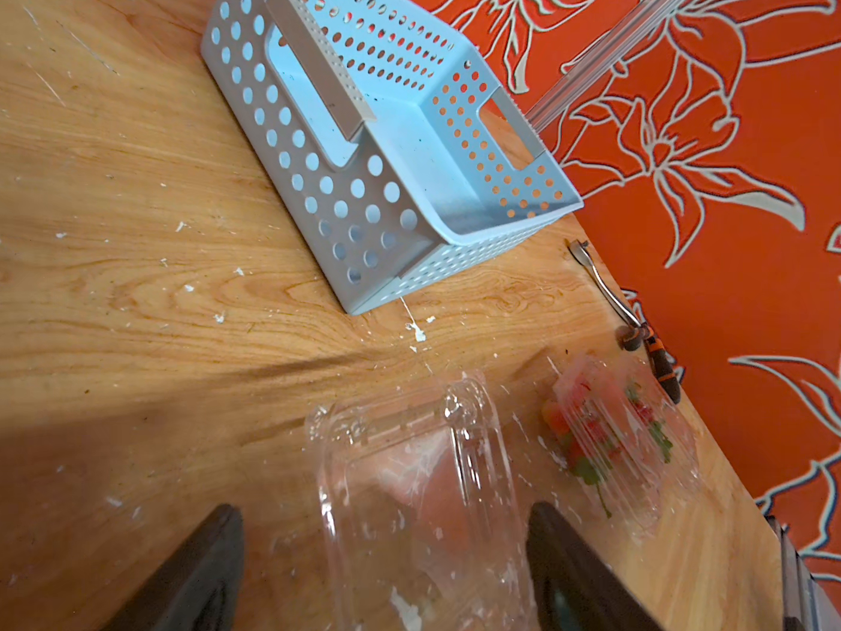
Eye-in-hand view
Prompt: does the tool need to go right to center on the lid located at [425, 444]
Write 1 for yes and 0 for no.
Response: 1

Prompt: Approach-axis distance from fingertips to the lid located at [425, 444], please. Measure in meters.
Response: 0.099 meters

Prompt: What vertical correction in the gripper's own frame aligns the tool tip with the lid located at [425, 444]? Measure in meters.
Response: down 0.080 meters

